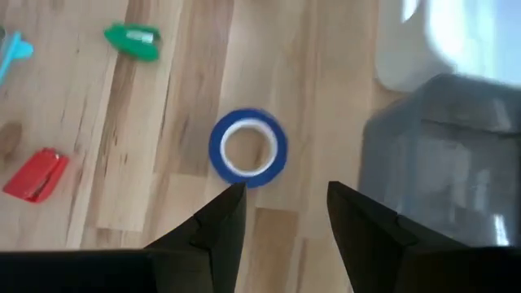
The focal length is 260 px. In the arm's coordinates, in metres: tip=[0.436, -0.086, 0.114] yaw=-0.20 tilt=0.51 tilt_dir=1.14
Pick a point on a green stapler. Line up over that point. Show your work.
Green stapler: at (133, 36)
Going straight down, the gripper lands at: (262, 188)
Error right in the picture ~ -0.102 m
Error up in the picture ~ 0.117 m
Picture right, in the arm's axes = (cos(yaw), sin(yaw)) = (cos(-0.20), sin(-0.20)) = (0.980, -0.199)
Picture up, in the arm's axes = (-sin(yaw), cos(yaw)) = (0.199, 0.980)
Move = error right * picture right + error up * picture up = -0.102 * (0.980, -0.199) + 0.117 * (0.199, 0.980) = (-0.077, 0.135) m
Target = tip + move = (0.436, -0.086) + (-0.077, 0.135) = (0.359, 0.049) m
Length of the move = sqrt((-0.077)**2 + 0.135**2) = 0.155 m
Lined up before the move (within 0.02 m)? 0.155 >= 0.02, so no
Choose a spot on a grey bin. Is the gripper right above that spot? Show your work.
Grey bin: at (444, 162)
Going straight down, the gripper lands at: (262, 188)
Error right in the picture ~ 0.177 m
Error up in the picture ~ 0.025 m
Picture right, in the arm's axes = (cos(yaw), sin(yaw)) = (cos(-0.20), sin(-0.20)) = (0.980, -0.199)
Picture up, in the arm's axes = (-sin(yaw), cos(yaw)) = (0.199, 0.980)
Move = error right * picture right + error up * picture up = 0.177 * (0.980, -0.199) + 0.025 * (0.199, 0.980) = (0.178, -0.011) m
Target = tip + move = (0.436, -0.086) + (0.178, -0.011) = (0.614, -0.097) m
Length of the move = sqrt(0.178**2 + (-0.011)**2) = 0.178 m
Lined up (within 0.02 m)? 0.178 >= 0.02, so no
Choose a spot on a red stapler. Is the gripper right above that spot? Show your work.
Red stapler: at (34, 174)
Going straight down, the gripper lands at: (262, 188)
Error right in the picture ~ -0.164 m
Error up in the picture ~ 0.009 m
Picture right, in the arm's axes = (cos(yaw), sin(yaw)) = (cos(-0.20), sin(-0.20)) = (0.980, -0.199)
Picture up, in the arm's axes = (-sin(yaw), cos(yaw)) = (0.199, 0.980)
Move = error right * picture right + error up * picture up = -0.164 * (0.980, -0.199) + 0.009 * (0.199, 0.980) = (-0.159, 0.041) m
Target = tip + move = (0.436, -0.086) + (-0.159, 0.041) = (0.277, -0.045) m
Length of the move = sqrt((-0.159)**2 + 0.041**2) = 0.164 m
Lined up (within 0.02 m)? 0.164 >= 0.02, so no
